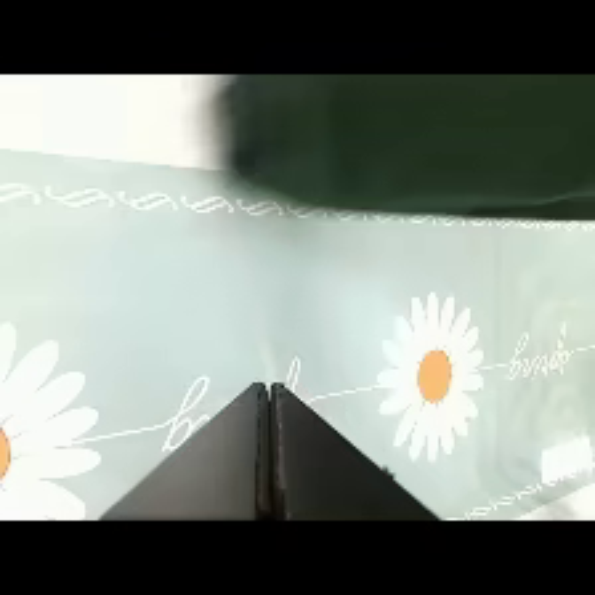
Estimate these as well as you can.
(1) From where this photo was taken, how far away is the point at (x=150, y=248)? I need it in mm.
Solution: ~321 mm.
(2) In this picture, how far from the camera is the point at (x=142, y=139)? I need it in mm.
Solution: ~317 mm.
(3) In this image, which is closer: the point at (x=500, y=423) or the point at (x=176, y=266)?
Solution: The point at (x=176, y=266).
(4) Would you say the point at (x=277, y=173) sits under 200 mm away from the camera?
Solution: No.
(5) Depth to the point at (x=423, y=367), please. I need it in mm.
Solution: ~453 mm.
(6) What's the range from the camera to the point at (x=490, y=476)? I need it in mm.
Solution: ~505 mm.
